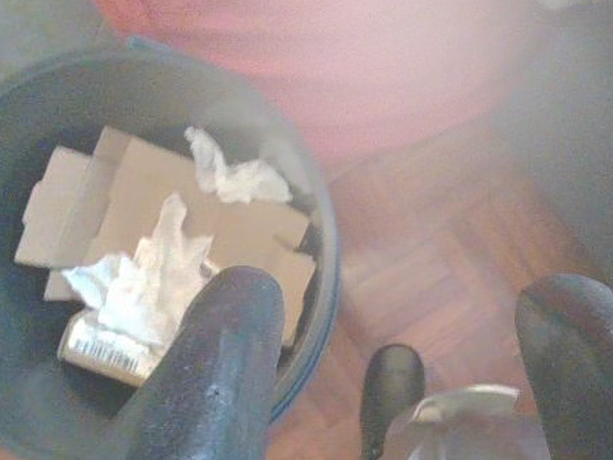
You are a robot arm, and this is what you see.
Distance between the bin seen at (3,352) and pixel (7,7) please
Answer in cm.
26.2cm
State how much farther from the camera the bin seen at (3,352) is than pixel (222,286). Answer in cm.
34.0cm
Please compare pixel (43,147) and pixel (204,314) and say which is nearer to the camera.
Pixel (204,314)
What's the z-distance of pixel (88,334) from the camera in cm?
48.7cm
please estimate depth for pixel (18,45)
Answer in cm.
48.3cm
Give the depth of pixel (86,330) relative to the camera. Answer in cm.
48.7cm
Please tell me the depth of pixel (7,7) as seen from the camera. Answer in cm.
45.2cm
